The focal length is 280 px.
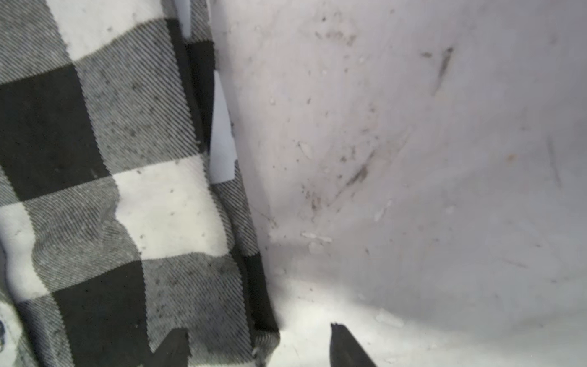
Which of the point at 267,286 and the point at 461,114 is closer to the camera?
the point at 461,114

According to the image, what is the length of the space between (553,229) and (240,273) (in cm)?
9.9

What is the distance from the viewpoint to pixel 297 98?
0.100 meters

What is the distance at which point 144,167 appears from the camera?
0.092 m

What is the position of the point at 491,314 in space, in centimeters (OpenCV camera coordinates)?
(6.5, 4.1, 10.5)

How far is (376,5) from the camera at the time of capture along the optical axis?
0.089 m

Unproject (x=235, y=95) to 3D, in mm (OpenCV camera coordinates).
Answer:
(-22, -31, 104)

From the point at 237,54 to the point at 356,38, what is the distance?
41mm

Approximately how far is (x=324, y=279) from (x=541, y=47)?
0.305ft

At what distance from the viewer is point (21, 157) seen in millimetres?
92

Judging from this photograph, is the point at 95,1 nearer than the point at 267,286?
Yes

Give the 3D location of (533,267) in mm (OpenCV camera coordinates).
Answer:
(74, 25, 99)

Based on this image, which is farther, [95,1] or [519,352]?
[519,352]

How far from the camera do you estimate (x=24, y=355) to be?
4.04 inches

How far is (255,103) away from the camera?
10.4 centimetres

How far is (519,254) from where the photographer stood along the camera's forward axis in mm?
99

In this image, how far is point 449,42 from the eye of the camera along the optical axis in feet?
0.290

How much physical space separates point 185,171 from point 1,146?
0.231 ft

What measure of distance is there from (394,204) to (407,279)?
0.088 feet

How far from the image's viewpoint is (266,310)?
119 millimetres

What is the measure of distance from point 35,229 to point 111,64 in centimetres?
6.9
